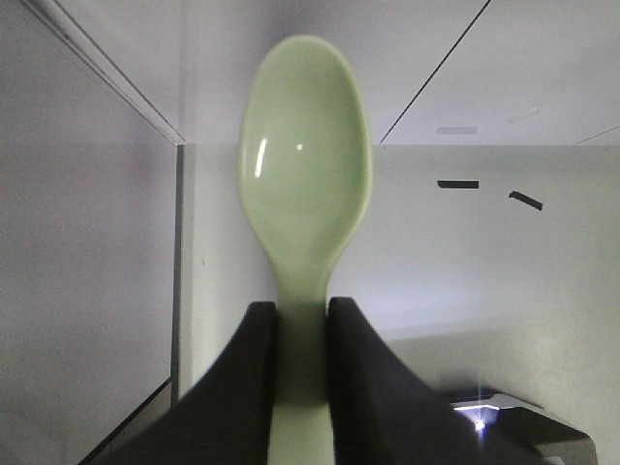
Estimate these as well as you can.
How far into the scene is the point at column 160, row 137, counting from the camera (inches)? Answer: 35.7
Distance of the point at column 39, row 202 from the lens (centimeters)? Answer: 46.0
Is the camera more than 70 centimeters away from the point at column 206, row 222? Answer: Yes
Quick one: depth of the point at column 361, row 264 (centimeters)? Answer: 111.3
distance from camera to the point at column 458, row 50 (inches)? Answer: 20.7
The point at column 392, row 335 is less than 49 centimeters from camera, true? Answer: No
